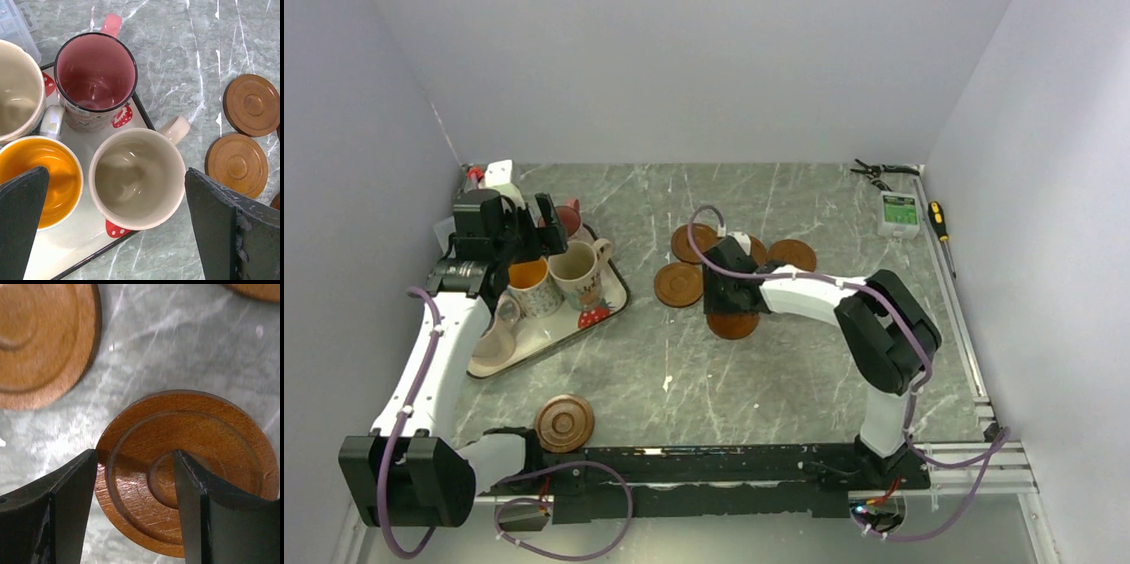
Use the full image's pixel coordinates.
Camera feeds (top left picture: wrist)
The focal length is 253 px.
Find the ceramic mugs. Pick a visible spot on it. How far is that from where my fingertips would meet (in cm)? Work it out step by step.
Where the fingertips would meet: pixel (114, 171), depth: about 14.9 cm
Ceramic mugs: pixel (137, 177), depth: about 35.4 cm
Ahead = object depth - fingertip depth = 35.4 - 14.9 = 20.5 cm
Right of the fingertips: about 2.3 cm
Down from the fingertips: about 3.3 cm
Straight-line distance = sqrt(ahead^2 + right^2 + down^2) = sqrt(20.5^2 + 2.3^2 + 3.3^2) = 20.9 cm
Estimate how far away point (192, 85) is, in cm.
41.8
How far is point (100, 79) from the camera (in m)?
0.355
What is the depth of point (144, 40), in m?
0.413
